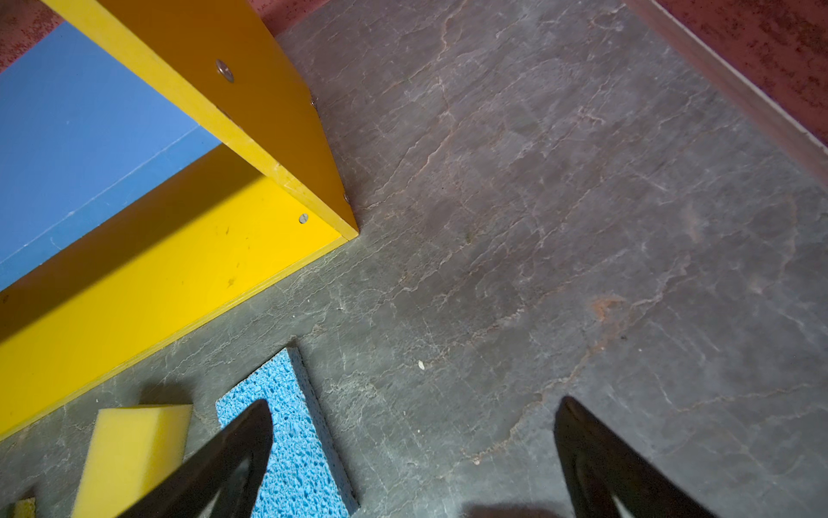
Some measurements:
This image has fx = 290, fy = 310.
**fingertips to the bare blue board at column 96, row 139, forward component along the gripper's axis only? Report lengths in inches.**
3.9 in

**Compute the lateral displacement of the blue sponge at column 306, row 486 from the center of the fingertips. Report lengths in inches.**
left by 2.8 in

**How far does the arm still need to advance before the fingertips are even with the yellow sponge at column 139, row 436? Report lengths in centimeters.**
8.3 cm

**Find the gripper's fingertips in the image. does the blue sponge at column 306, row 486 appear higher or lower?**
lower

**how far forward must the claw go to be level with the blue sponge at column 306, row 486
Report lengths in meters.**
0.050 m

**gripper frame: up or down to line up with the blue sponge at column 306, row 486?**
down

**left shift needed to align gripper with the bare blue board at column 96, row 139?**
yes

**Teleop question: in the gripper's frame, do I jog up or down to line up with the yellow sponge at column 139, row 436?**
down

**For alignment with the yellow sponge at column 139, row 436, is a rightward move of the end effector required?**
no

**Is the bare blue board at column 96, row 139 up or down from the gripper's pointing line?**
up

